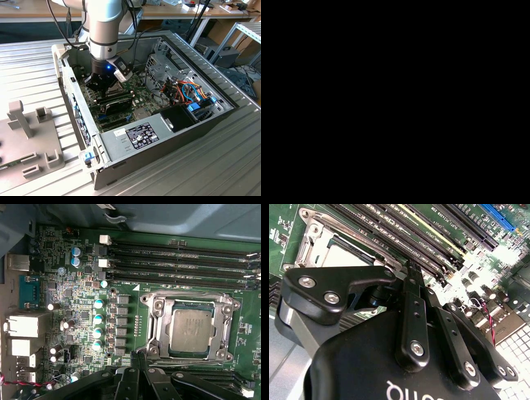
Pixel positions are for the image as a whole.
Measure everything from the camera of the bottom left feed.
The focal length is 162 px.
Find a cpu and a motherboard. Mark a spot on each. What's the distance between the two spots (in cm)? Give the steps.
Cpu: pixel (191, 331), depth ~ 16.2 cm
Motherboard: pixel (81, 306), depth ~ 16.3 cm
Offset in the image plane ~ 11.4 cm
Depth offset = 16.3 - 16.2 = 0.1 cm
Total distance = sqrt(offset in the image plane**2 + depth offset**2) = sqrt(11.4**2 + 0.1**2) = 11.4 cm
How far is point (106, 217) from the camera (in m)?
0.132
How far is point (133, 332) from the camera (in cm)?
16.8
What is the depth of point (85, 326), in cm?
16.6
